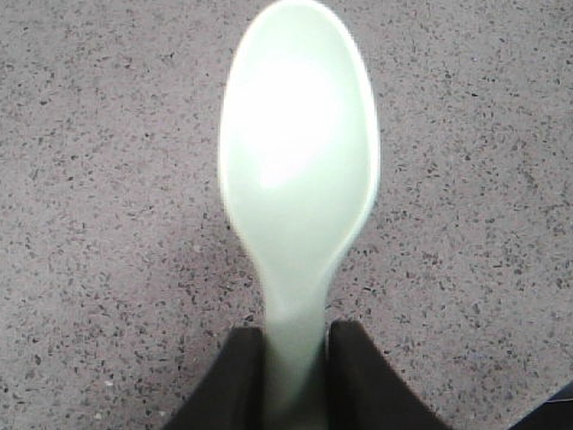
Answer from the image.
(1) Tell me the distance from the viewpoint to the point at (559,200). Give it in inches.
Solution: Approximately 11 in
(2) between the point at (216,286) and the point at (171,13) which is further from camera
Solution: The point at (171,13)
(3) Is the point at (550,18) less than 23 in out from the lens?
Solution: Yes
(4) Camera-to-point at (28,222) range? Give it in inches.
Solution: Approximately 11 in
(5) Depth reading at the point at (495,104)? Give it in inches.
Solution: Approximately 12 in
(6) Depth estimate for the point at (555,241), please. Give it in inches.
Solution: Approximately 11 in
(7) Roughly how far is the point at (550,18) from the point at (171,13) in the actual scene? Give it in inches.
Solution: Approximately 8 in
